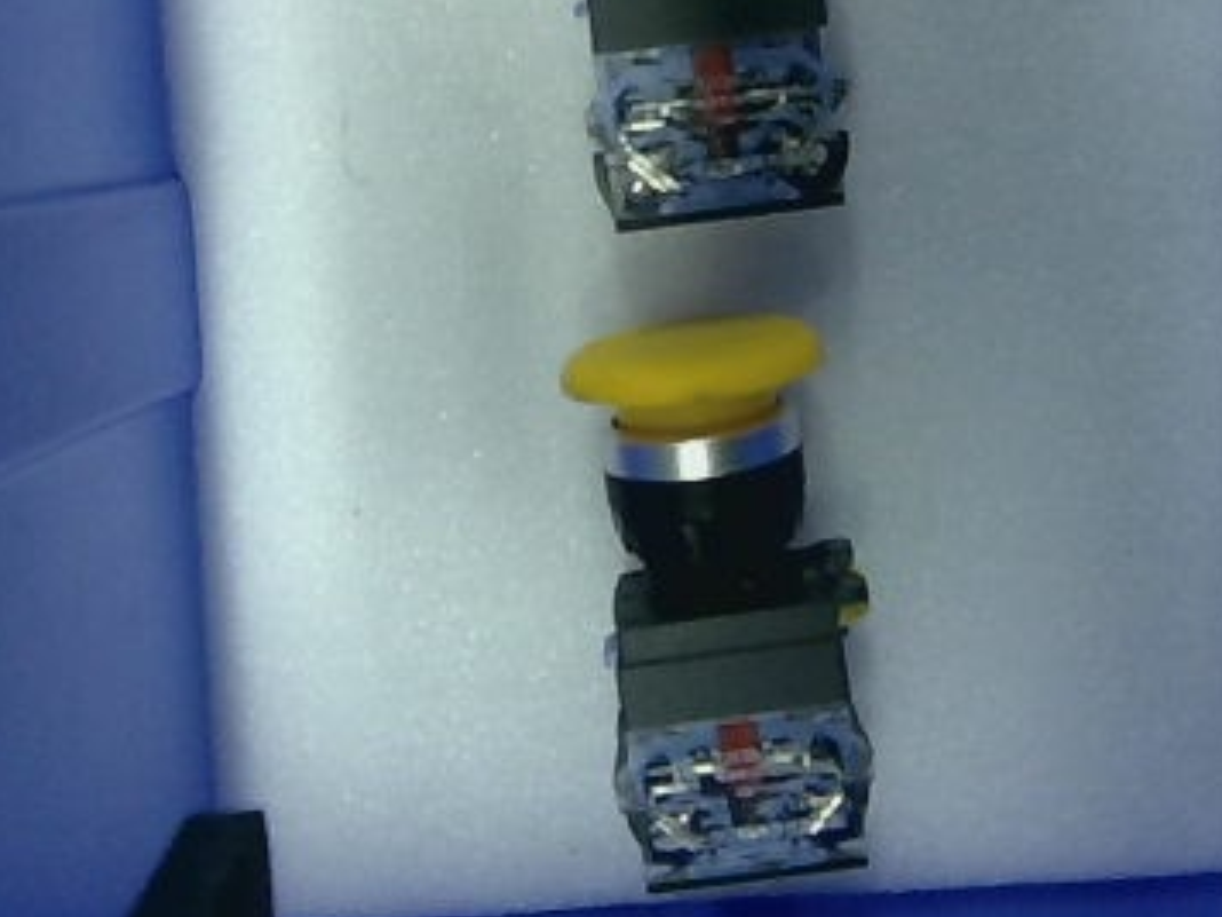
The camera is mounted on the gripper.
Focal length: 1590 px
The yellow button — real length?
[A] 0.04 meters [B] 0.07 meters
A
